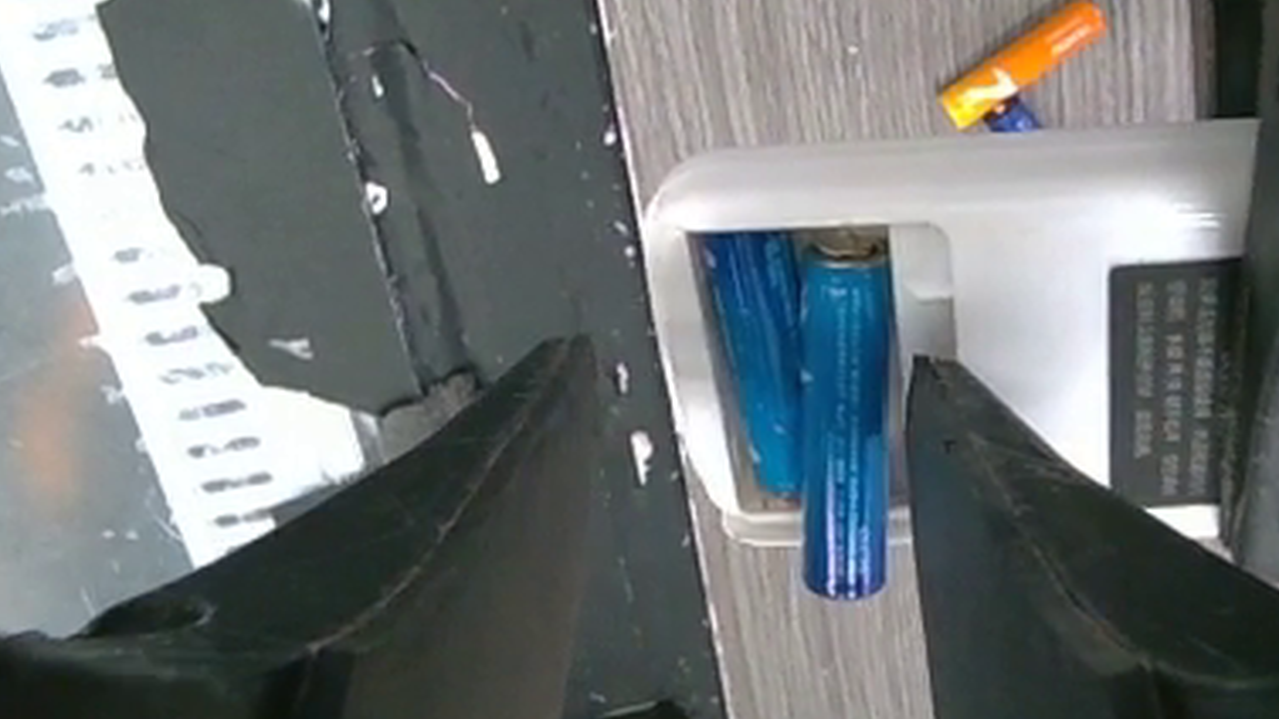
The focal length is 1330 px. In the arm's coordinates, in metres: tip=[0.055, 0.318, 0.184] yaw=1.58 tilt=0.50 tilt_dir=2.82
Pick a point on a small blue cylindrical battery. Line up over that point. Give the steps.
Small blue cylindrical battery: pixel (846, 266)
Going straight down, the gripper lands at: (742, 359)
Offset right in the image ≈ 0.010 m
Offset up in the image ≈ 0.014 m
Image right, in the arm's axes = (cos(yaw), sin(yaw)) = (cos(1.58), sin(1.58)) = (-0.009, 1.000)
Image up, in the arm's axes = (-sin(yaw), cos(yaw)) = (-1.000, -0.009)
Move = offset right × image right + offset up × image up = 0.010 × (-0.009, 1.000) + 0.014 × (-1.000, -0.009) = (-0.014, 0.010) m
Goal = tip + move = (0.055, 0.318) + (-0.014, 0.010) = (0.041, 0.328) m
Distance to move = √((-0.014)² + 0.010²) = 0.017 m
Lined up to begin with (within 0.02 m)? 0.017 < 0.02, so yes
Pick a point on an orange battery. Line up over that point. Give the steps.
Orange battery: pixel (1019, 62)
Going straight down, the gripper lands at: (742, 359)
Offset right in the image ≈ 0.092 m
Offset up in the image ≈ -0.015 m (as if seen from straight overhead; perspective puts the point's pixel above the landing spot)
Image right, in the arm's axes = (cos(yaw), sin(yaw)) = (cos(1.58), sin(1.58)) = (-0.009, 1.000)
Image up, in the arm's axes = (-sin(yaw), cos(yaw)) = (-1.000, -0.009)
Move = offset right × image right + offset up × image up = 0.092 × (-0.009, 1.000) + (-0.015) × (-1.000, -0.009) = (0.014, 0.092) m
Goal = tip + move = (0.055, 0.318) + (0.014, 0.092) = (0.069, 0.410) m
Distance to move = √(0.014² + 0.092²) = 0.093 m
Lined up to begin with (within 0.02 m)? 0.093 ≥ 0.02, so no
